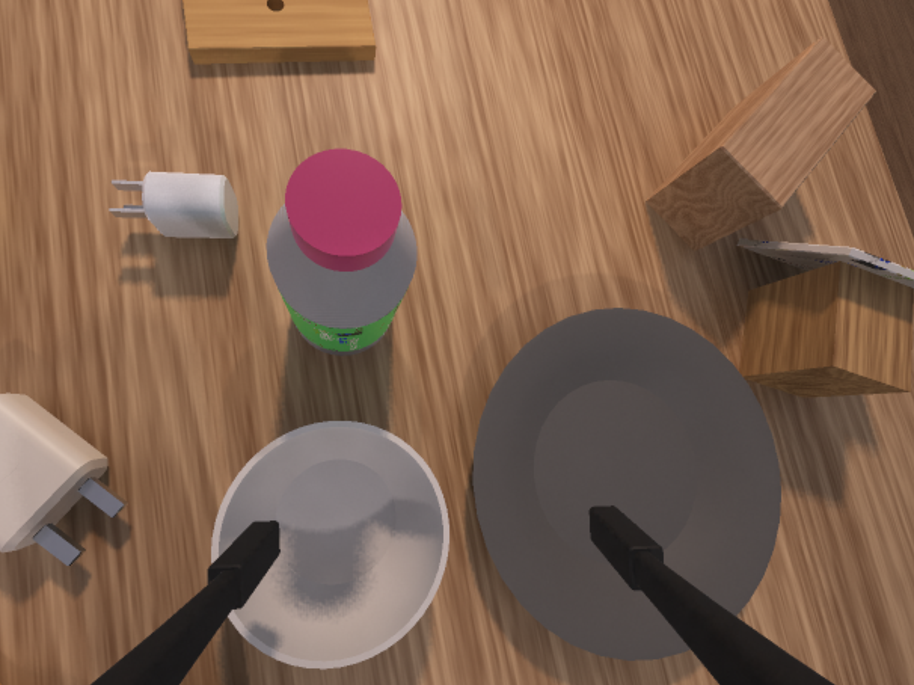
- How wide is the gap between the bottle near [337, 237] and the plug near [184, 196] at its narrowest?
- 3.5 centimeters.
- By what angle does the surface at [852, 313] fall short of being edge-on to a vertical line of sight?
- 90 degrees.
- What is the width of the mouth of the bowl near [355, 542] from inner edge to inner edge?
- 8.2 centimeters.
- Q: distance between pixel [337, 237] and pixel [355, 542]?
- 14.7 centimeters.
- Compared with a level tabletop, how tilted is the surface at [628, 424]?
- 0 degrees.
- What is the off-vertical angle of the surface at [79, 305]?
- 90 degrees.
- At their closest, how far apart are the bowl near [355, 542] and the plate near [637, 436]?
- 2.1 centimeters.
